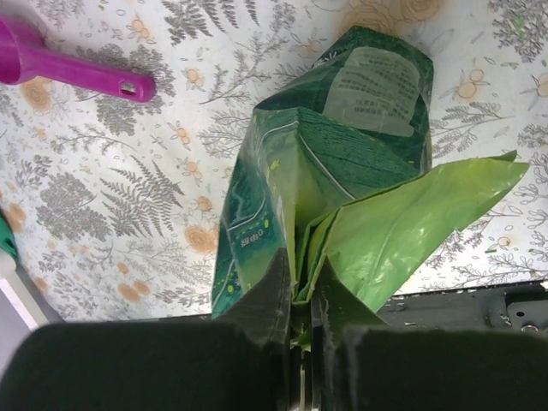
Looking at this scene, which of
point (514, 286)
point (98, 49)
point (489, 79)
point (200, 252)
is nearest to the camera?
point (489, 79)

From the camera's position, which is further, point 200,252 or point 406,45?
point 200,252

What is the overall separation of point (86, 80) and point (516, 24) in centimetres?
33.3

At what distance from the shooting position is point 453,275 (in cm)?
32.3

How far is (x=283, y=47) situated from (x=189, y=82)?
97 mm

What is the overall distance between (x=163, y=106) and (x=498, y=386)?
1.207 feet

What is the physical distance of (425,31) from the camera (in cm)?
23.4

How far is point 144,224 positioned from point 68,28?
22.1 centimetres

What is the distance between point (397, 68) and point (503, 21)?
2.98 inches

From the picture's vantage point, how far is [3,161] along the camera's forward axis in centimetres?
52.3

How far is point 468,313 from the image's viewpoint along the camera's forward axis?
336 mm

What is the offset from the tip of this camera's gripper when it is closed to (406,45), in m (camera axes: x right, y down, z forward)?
(0.075, -0.124, 0.087)

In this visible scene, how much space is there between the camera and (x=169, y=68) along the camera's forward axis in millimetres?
333

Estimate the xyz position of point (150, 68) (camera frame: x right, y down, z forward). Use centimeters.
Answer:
(-11.0, -12.2, 34.1)

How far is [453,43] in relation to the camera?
0.758 ft

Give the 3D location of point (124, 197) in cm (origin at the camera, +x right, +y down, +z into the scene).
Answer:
(-17.7, -1.0, 45.7)

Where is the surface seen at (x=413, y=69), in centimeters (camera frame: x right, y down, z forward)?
(8.5, -8.3, 21.9)

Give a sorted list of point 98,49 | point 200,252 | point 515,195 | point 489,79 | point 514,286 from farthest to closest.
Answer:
point 200,252 > point 98,49 > point 514,286 > point 515,195 > point 489,79

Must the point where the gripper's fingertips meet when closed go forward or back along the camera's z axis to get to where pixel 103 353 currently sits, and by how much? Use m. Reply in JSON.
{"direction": "back", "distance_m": 0.115}

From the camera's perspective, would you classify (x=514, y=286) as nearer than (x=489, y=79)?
No

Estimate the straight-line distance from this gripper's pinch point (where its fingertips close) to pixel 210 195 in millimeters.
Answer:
261

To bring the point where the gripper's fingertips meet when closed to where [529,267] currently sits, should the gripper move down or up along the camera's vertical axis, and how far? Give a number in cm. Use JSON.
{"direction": "down", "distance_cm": 3.2}

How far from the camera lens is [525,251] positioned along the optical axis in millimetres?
283

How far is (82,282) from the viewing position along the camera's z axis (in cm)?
62.4

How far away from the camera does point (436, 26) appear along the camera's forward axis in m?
0.230

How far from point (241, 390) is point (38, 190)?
0.583 metres

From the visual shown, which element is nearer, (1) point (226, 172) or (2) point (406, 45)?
(2) point (406, 45)
